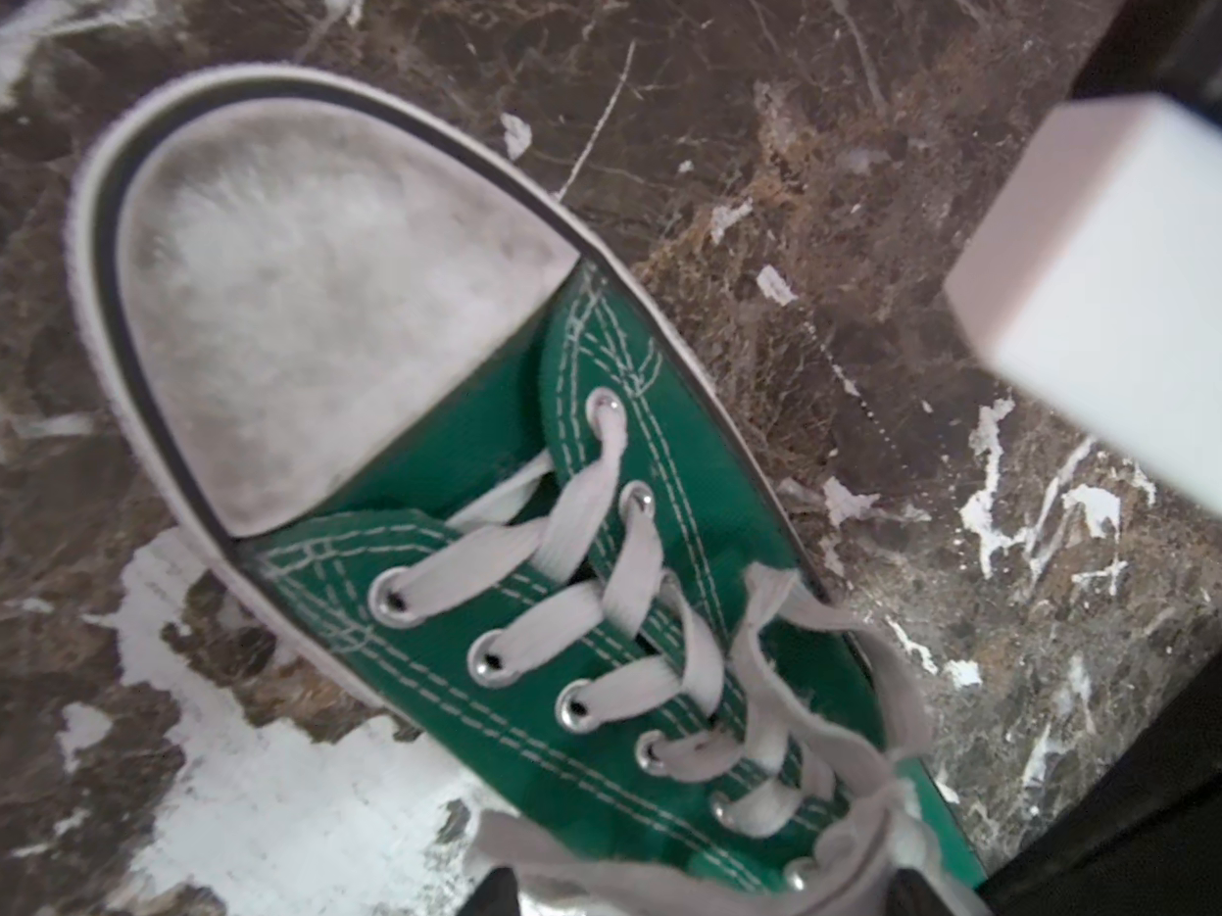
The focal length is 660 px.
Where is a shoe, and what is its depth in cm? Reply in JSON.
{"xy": [433, 435], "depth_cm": 10.6}
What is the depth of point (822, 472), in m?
0.178
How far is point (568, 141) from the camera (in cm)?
14.8
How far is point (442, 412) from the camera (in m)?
0.106
